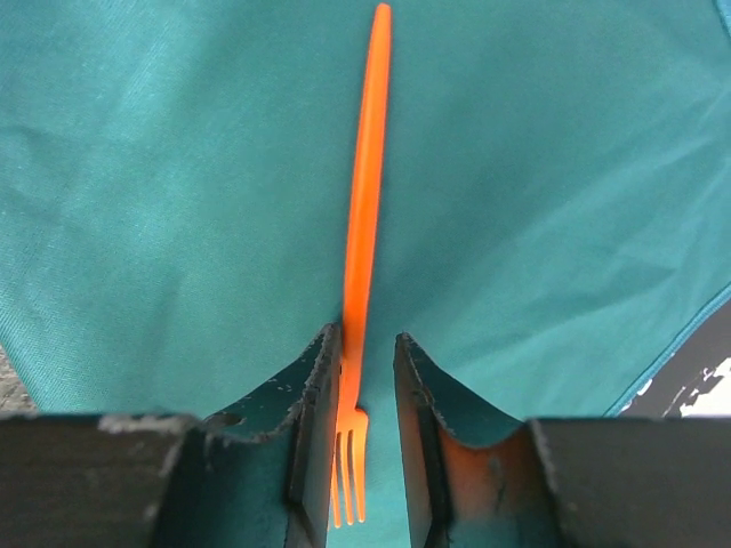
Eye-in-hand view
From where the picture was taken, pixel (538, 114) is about 14.9 cm away.
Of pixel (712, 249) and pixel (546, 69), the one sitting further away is pixel (712, 249).
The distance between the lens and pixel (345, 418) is 16.8 cm.
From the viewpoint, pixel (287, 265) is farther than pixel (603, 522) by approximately 10.9 cm.
